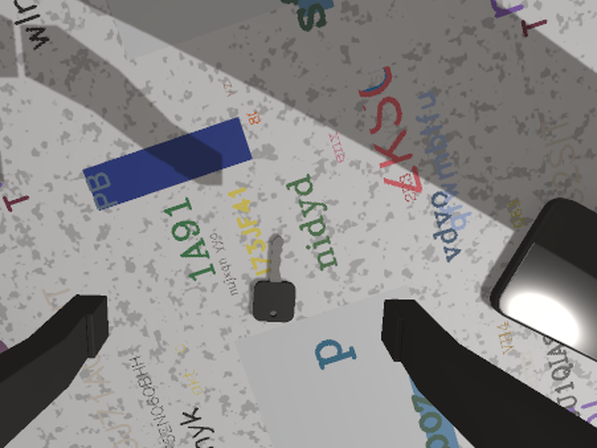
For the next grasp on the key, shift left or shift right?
The side of the gripper that the key is on is the right.

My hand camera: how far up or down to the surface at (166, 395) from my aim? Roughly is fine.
In the gripper frame, the vertical correction needed to align with the surface at (166, 395) is 0.09 meters down.

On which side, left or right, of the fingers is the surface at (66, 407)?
Aligning the TCP with the surface at (66, 407) requires a shift to the left.

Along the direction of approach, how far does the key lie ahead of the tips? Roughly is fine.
Counting only the direction the gripper points, the key is ahead of the jaw tips by 0.08 meters.

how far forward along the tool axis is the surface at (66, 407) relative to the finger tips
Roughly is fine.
The gripper's remaining advance to be level with the surface at (66, 407) is 0.08 meters.

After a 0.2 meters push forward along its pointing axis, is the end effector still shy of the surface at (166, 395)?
No.

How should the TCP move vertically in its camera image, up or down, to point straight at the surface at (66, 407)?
To point straight at the surface at (66, 407), the robot's hand shifts in its camera picture down.

